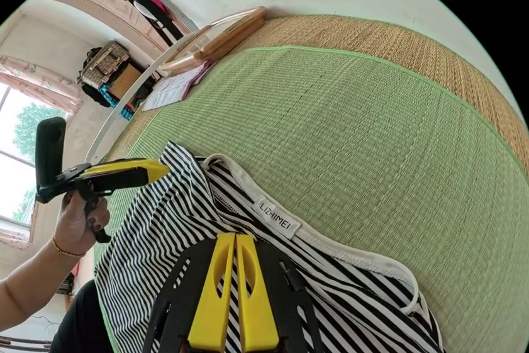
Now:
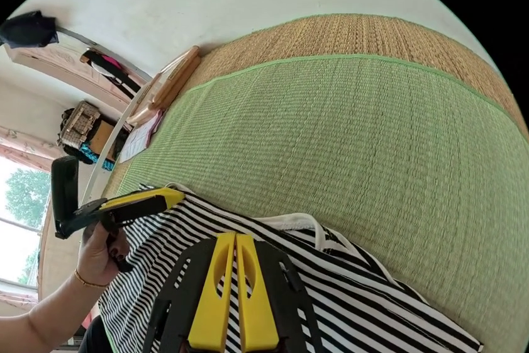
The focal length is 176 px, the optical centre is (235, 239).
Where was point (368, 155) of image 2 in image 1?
[461, 219]
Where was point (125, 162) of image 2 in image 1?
[150, 110]
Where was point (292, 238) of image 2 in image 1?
[380, 283]
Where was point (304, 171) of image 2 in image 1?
[405, 208]
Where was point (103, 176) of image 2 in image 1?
[119, 123]
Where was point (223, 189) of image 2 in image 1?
[298, 186]
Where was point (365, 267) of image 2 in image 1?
[430, 332]
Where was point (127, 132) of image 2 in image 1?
[154, 81]
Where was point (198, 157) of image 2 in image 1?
[262, 131]
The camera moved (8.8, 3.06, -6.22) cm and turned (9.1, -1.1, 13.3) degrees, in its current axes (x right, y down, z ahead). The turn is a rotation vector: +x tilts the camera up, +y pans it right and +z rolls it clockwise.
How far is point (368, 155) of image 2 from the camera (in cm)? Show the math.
In image 1: (461, 219)
Lens distortion: too large to triangulate
Depth by eye ~ 15.2 cm
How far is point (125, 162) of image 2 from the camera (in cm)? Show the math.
In image 1: (150, 110)
Lens distortion: too large to triangulate
Depth by eye ~ 71.4 cm
